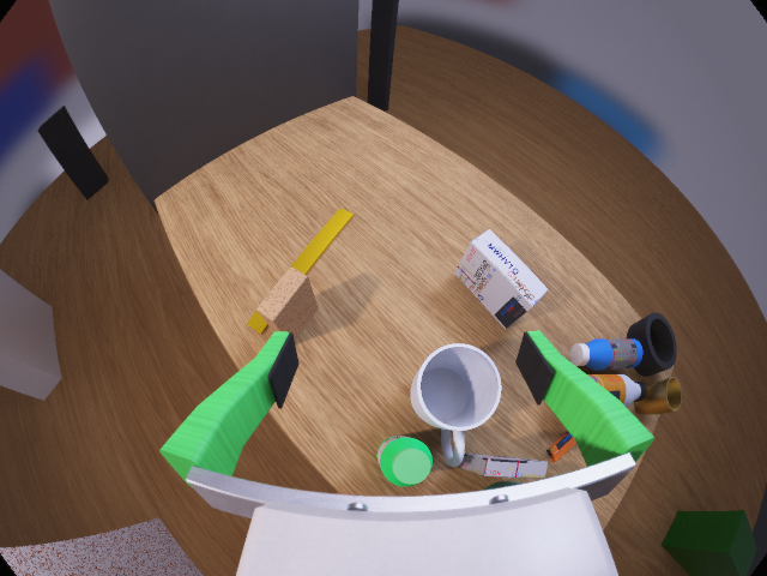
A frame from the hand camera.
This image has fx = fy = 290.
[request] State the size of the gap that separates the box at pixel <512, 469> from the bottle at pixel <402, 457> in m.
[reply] 0.04
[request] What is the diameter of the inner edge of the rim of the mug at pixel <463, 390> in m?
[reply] 0.07
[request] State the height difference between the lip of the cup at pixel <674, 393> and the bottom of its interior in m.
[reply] 0.07
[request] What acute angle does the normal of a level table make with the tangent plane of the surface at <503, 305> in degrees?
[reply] 0
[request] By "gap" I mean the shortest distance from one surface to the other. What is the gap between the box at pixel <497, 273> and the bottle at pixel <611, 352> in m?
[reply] 0.09
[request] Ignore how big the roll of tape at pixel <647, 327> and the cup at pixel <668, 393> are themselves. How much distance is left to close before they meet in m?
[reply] 0.02
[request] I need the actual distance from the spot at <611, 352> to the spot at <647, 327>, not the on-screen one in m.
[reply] 0.11
